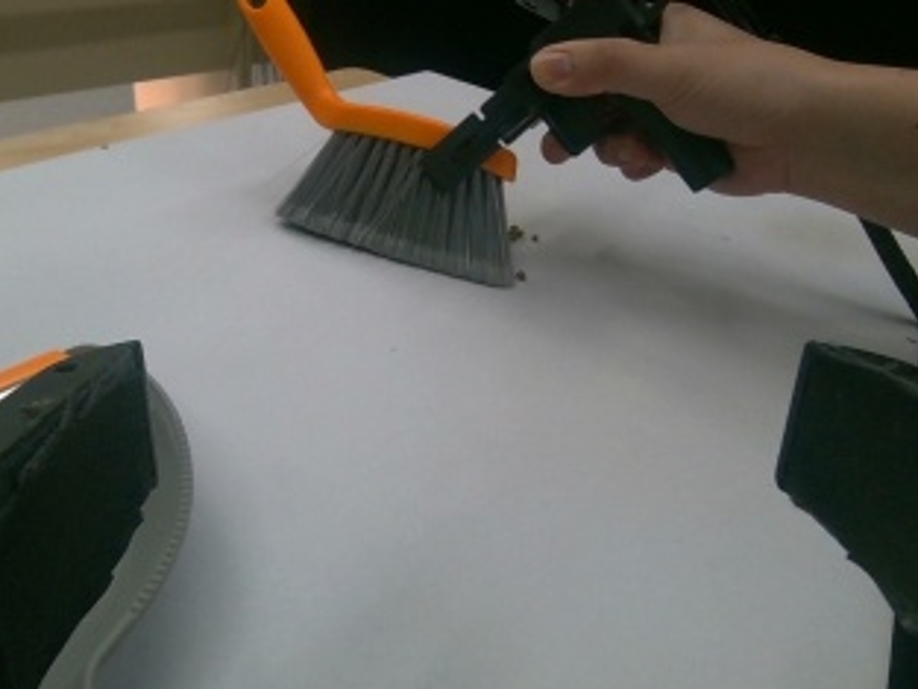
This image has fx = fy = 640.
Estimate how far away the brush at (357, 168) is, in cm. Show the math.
Physical span ≈ 8.3 cm
Opposite edges: (314, 233), (397, 109)
Span in the image = √((397 − 314)² + (233 − 109)²) = 149 px
Depth = focal length × physical span / span in the image = 640 × 8.3 / 149 = 35.7 cm
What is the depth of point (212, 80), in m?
1.736
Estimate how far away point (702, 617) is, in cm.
20.3
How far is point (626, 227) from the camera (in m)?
0.440
